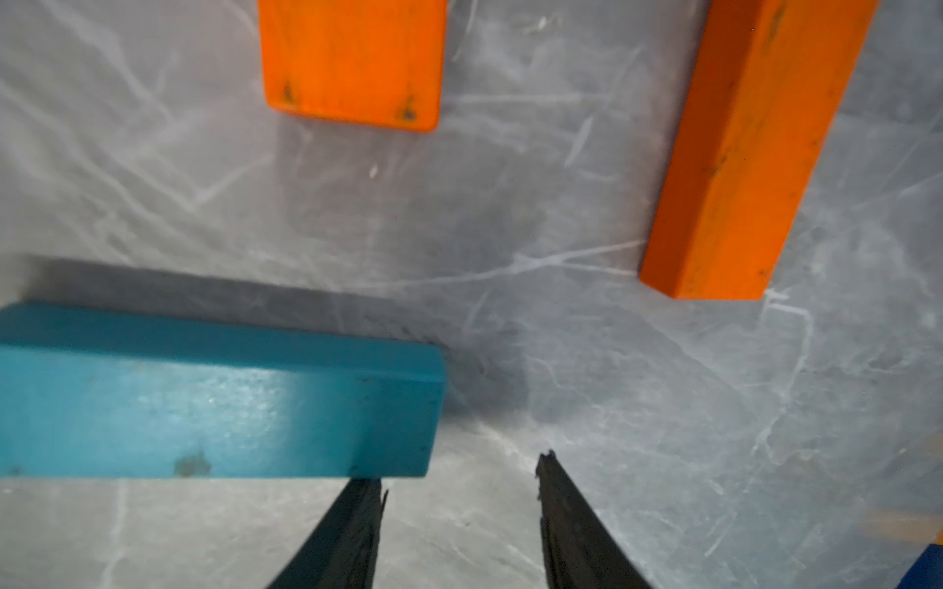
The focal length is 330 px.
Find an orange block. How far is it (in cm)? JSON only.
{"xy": [777, 56], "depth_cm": 6.9}
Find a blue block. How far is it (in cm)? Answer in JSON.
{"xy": [132, 395], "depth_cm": 6.4}
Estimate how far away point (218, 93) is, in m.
0.064
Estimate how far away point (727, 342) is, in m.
0.114
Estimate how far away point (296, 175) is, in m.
0.071
